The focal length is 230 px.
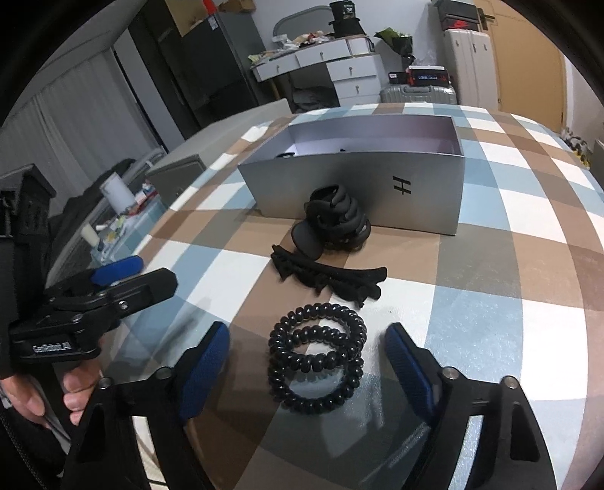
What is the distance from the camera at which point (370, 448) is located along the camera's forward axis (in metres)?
0.08

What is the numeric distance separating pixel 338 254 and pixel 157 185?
29.61 inches

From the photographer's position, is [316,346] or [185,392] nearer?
[185,392]

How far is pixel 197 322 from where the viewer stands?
0.17 m

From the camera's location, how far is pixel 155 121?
6.980 ft

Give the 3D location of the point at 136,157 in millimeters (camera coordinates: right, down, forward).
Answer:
(-2448, -1489, 2395)

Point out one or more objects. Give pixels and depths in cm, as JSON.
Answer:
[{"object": "long black hair clip", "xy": [328, 277], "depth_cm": 15.0}, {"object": "grey open box", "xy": [362, 188], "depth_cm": 15.7}]

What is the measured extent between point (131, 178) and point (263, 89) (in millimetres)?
1315

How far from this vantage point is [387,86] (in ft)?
3.53

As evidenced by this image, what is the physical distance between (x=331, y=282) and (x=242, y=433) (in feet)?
0.36

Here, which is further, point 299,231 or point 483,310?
point 299,231

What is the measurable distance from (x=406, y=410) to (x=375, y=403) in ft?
0.06

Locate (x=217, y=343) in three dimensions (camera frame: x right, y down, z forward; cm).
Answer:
(-4.2, 3.7, 9.6)

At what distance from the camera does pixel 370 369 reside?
0.367ft

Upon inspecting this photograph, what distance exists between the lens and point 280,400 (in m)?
0.11

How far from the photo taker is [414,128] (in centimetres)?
18.0

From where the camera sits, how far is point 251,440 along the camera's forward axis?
100mm

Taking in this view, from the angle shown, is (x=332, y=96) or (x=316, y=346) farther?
(x=332, y=96)
